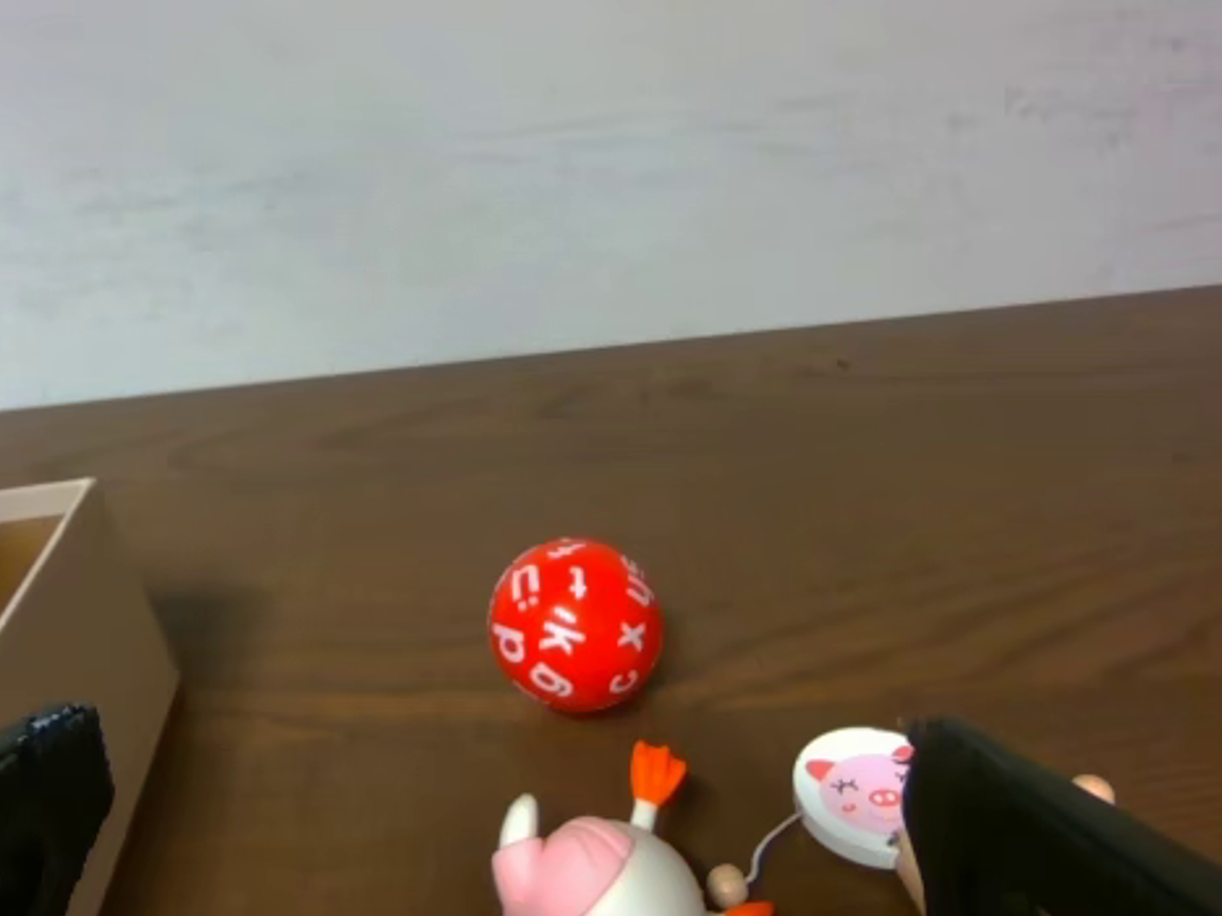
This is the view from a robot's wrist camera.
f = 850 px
The red ball seen at <574, 613> is roughly 5.8 cm across.
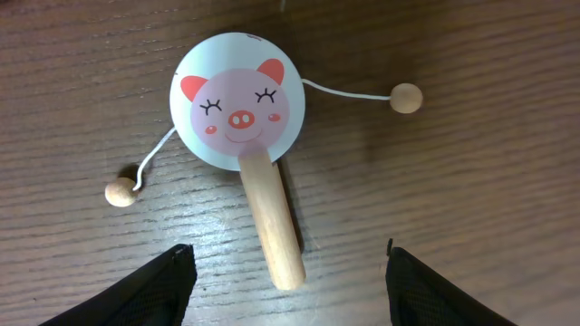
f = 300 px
The wooden handle seen at <260, 175> is roughly 1.4 cm across.
